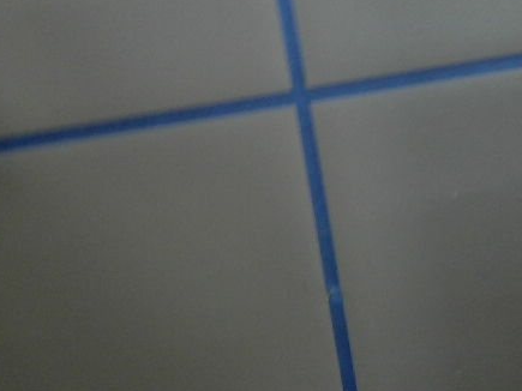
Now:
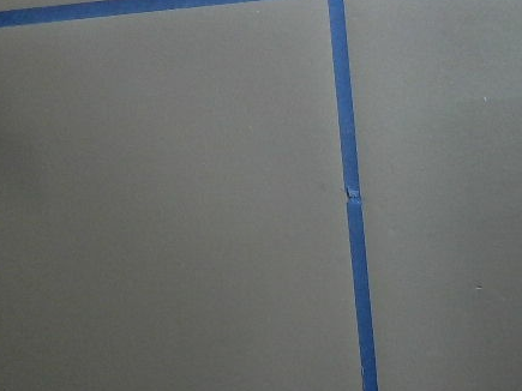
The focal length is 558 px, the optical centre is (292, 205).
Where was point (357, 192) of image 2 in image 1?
[337, 290]
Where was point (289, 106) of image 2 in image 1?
[267, 214]
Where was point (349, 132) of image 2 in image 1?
[326, 234]
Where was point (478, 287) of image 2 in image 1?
[457, 369]
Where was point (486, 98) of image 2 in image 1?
[453, 194]
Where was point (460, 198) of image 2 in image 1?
[435, 288]
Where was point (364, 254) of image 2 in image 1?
[347, 347]
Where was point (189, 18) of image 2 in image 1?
[164, 138]
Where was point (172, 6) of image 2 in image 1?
[147, 128]
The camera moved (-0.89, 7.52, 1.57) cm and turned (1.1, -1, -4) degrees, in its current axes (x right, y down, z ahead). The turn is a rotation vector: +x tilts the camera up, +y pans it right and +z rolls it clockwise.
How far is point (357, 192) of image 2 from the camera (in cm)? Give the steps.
In image 1: (337, 290)
Lens distortion: small
Corrected for the turn = (337, 290) rotated by (-1.1, 1, 4) degrees = (341, 304)
Disparity in y = 304 - 192 = 112 px
Pixels from centre = 304 - 205 = 99 px
Depth = (focal length * move down - pixels from centre * move ahead) / disparity = (558 * 7.52 - 99 * 1.57) / 112 = (4196.16 - 155.43) / 112 = 4040.73 / 112 = 36.1 cm
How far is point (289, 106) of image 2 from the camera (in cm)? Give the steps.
In image 1: (267, 214)
Lens distortion: small
Corrected for the turn = (267, 214) rotated by (-1.1, 1, 4) degrees = (276, 223)
Disparity in y = 223 - 106 = 117 px
Pixels from centre = 223 - 205 = 18 px
Depth = (focal length * move down - pixels from centre * move ahead) / disparity = (558 * 7.52 - 18 * 1.57) / 117 = (4196.16 - 28.26) / 117 = 4167.9 / 117 = 35.6 cm
